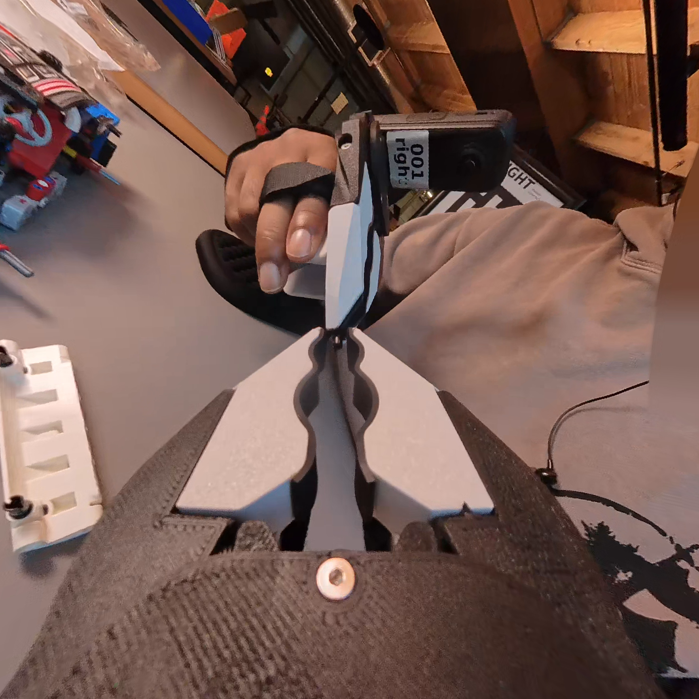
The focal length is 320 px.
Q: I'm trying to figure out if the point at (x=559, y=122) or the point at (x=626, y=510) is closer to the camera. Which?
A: the point at (x=626, y=510)
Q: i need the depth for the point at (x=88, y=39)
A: Maybe 14.9 inches.
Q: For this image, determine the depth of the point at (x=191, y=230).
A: About 13.8 inches.
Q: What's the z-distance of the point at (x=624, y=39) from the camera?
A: Maybe 111.2 inches.
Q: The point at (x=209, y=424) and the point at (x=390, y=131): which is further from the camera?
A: Looks like the point at (x=390, y=131).
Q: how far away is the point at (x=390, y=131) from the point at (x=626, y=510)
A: 11.5 inches or so.
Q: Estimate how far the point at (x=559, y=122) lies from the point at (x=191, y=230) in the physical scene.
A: My estimate is 196.9 inches.
